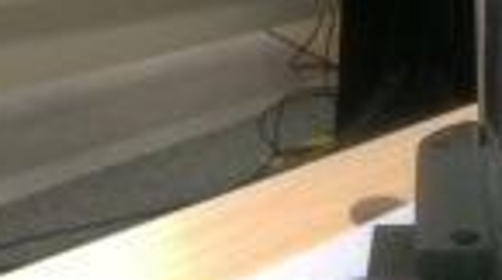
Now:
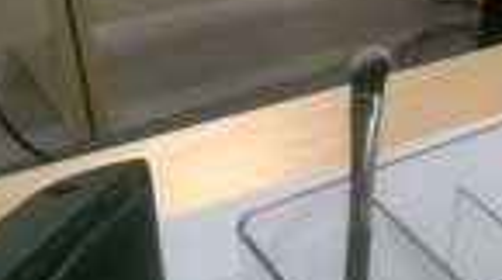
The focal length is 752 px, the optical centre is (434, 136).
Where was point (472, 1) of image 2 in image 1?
[331, 65]
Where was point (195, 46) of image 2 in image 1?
[36, 125]
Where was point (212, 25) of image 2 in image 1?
[55, 102]
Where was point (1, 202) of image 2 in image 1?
out of view
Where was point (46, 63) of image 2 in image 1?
out of view
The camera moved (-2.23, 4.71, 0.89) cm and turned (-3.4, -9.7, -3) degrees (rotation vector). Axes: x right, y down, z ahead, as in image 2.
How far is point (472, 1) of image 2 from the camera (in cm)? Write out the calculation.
Same point in image 1: (331, 65)
Lens distortion: small
Corrected for the turn = (331, 65) rotated by (3.4, 9.7, 3) degrees = (464, 18)
Parallax in y = 18 - 1 = 17 px
Pixels from centre = 18 - 136 = -118 px
Depth = (focal length × move down - pixels from centre × move ahead) / parallax = (752 × 4.71 - (-118) × 0.89) / 17 = (3541.92 - (-105.02)) / 17 = 3646.94 / 17 = 214.5 cm
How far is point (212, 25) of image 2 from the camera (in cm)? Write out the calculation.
Same point in image 1: (55, 102)
Lens distortion: small
Corrected for the turn = (55, 102) rotated by (3.4, 9.7, 3) degrees = (205, 45)
Parallax in y = 45 - 25 = 20 px
Pixels from centre = 45 - 136 = -91 px
Depth = (focal length × move down - pixels from centre × move ahead) / parallax = (752 × 4.71 - (-91) × 0.89) / 20 = (3541.92 - (-80.99)) / 20 = 3622.91 / 20 = 181.1 cm
